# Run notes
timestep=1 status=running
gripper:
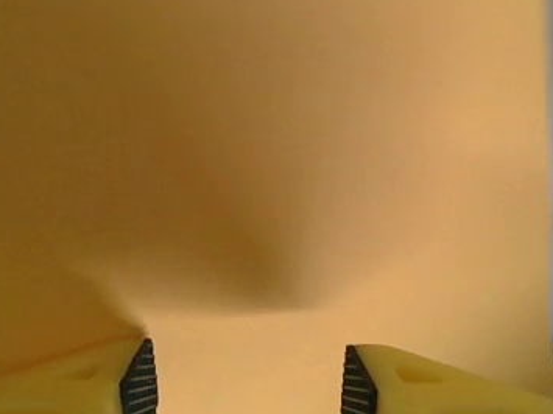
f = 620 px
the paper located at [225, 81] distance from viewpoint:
93 millimetres
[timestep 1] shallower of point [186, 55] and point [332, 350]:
point [186, 55]
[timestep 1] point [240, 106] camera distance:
97 millimetres
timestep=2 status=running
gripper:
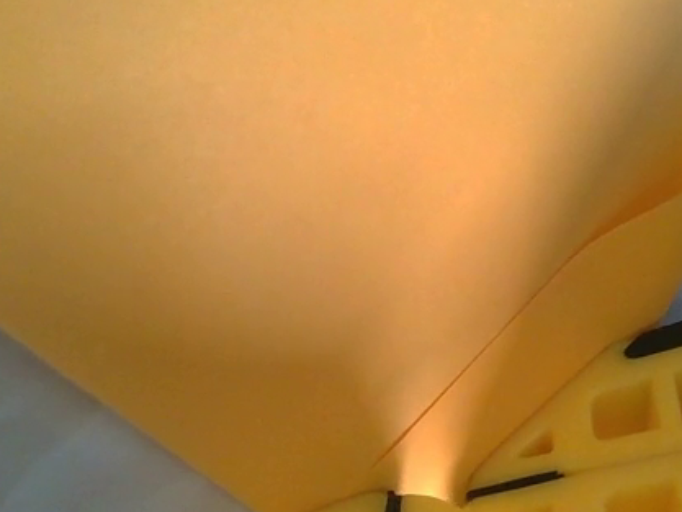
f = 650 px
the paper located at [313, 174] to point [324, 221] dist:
5 millimetres
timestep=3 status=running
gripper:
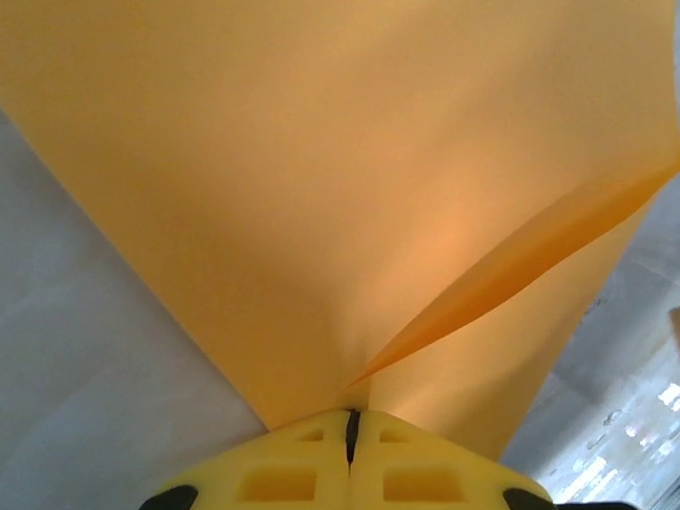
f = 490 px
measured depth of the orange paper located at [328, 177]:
59 millimetres
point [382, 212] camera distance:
66 millimetres
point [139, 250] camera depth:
50 millimetres
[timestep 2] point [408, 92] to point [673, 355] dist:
66 millimetres
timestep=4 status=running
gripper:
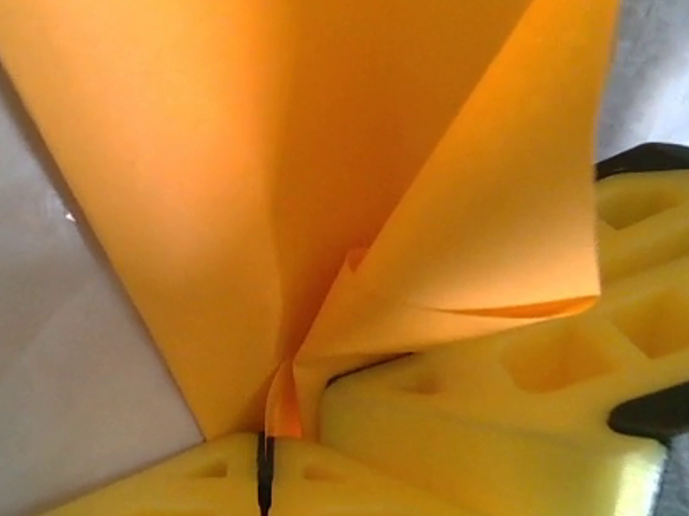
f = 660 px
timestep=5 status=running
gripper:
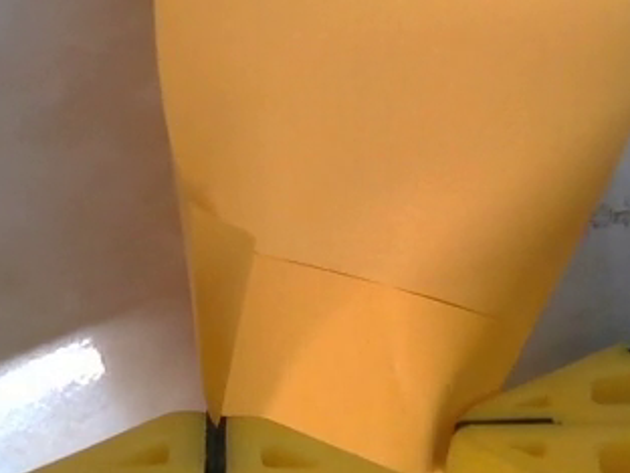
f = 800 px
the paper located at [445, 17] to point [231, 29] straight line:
36 millimetres
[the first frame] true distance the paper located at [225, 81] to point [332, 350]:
79 millimetres
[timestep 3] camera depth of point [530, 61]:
67 millimetres
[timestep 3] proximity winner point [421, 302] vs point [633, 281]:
point [421, 302]
